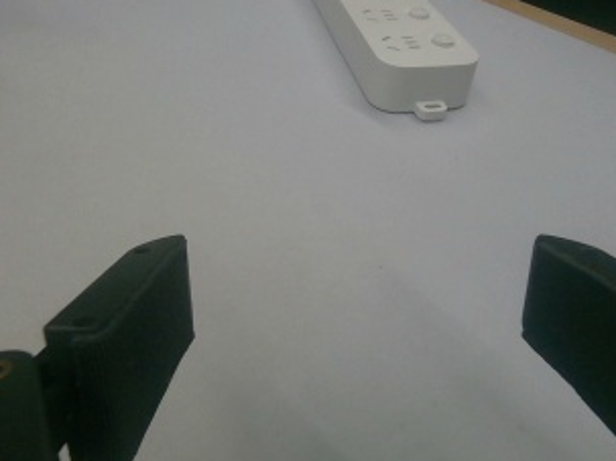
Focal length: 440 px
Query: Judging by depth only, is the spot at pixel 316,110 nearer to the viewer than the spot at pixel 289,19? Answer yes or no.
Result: yes
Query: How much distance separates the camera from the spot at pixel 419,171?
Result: 9.5 inches
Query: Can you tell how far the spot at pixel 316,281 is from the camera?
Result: 7.3 inches
